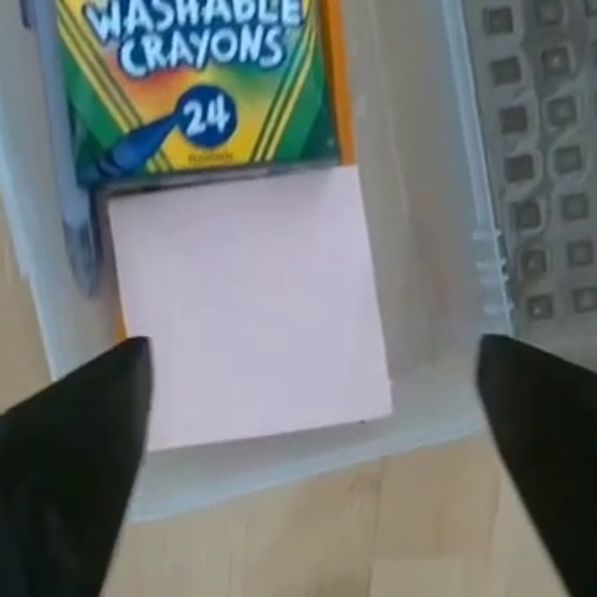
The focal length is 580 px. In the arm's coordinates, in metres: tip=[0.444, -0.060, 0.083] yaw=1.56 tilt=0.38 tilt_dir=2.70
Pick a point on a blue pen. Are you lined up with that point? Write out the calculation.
Blue pen: pixel (69, 220)
Where the gripper would land: (251, 332)
Offset right in the image ≈ -0.054 m
Offset up in the image ≈ 0.034 m
Image right, in the arm's axes = (cos(yaw), sin(yaw)) = (cos(1.56), sin(1.56)) = (0.011, 1.000)
Image up, in the arm's axes = (-sin(yaw), cos(yaw)) = (-1.000, 0.011)
Move = offset right × image right + offset up × image up = -0.054 × (0.011, 1.000) + 0.034 × (-1.000, 0.011) = (-0.035, -0.054) m
New position = tip + move = (0.444, -0.060) + (-0.035, -0.054) = (0.409, -0.114) m
Distance to move = √((-0.035)² + (-0.054)²) = 0.064 m
Lined up (within 0.02 m)? 0.064 ≥ 0.02, so no
